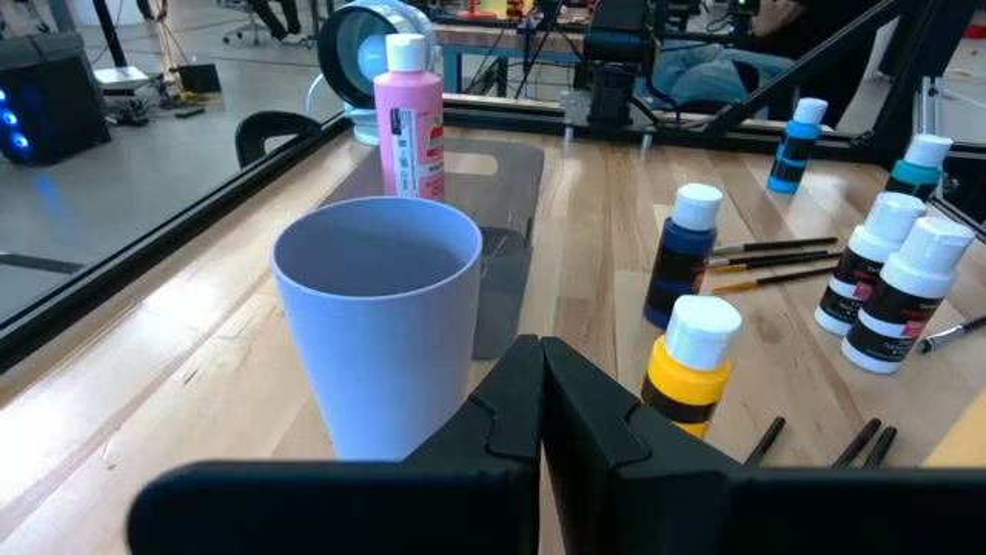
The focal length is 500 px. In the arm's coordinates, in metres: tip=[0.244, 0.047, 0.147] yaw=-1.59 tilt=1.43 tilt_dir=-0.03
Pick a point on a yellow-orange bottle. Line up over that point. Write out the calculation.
Yellow-orange bottle: pixel (689, 367)
Going straight down, the gripper lands: below the picture
Gap right in the picture ~ 0.072 m
Gap up in the picture ~ 0.079 m
Picture right, in the arm's axes = (cos(yaw), sin(yaw)) = (cos(-1.59), sin(-1.59)) = (-0.019, -1.000)
Picture up, in the arm's axes = (-sin(yaw), cos(yaw)) = (1.000, -0.019)
Move = gap right * picture right + gap up * picture up = 0.072 * (-0.019, -1.000) + 0.079 * (1.000, -0.019) = (0.078, -0.074) m
Target = tip + move = (0.244, 0.047) + (0.078, -0.074) = (0.322, -0.027) m
Distance to move = sqrt(0.078**2 + (-0.074)**2) = 0.108 m
Lined up before moving (within 0.02 m)? 0.108 >= 0.02, so no
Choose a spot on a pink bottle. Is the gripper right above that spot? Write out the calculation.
Pink bottle: pixel (405, 87)
Going straight down, the gripper lands: below the picture
Gap right in the picture ~ -0.073 m
Gap up in the picture ~ 0.284 m
Picture right, in the arm's axes = (cos(yaw), sin(yaw)) = (cos(-1.59), sin(-1.59)) = (-0.019, -1.000)
Picture up, in the arm's axes = (-sin(yaw), cos(yaw)) = (1.000, -0.019)
Move = gap right * picture right + gap up * picture up = -0.073 * (-0.019, -1.000) + 0.284 * (1.000, -0.019) = (0.285, 0.068) m
Target = tip + move = (0.244, 0.047) + (0.285, 0.068) = (0.529, 0.115) m
Distance to move = sqrt(0.285**2 + 0.068**2) = 0.293 m
Lined up (within 0.02 m)? 0.293 >= 0.02, so no
